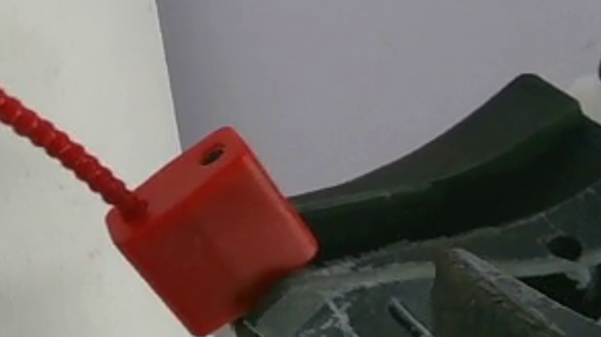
What's the minimum gripper opening that fits around the red lock block @ (217, 235)? Answer in centimeters.
Answer:
3.2 cm.
Where along the depth axis is the red lock block @ (217, 235), counting from the camera? Answer in centimeters.
Answer:
15.9 cm.
